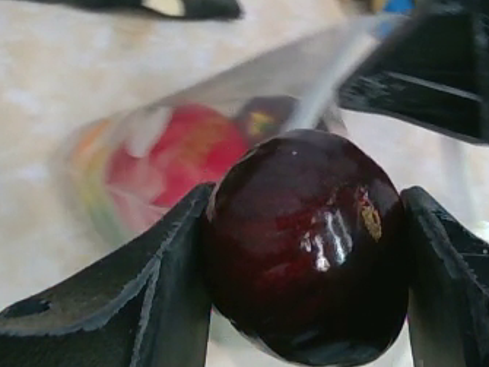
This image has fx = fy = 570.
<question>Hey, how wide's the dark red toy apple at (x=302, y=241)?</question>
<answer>4.2 cm</answer>
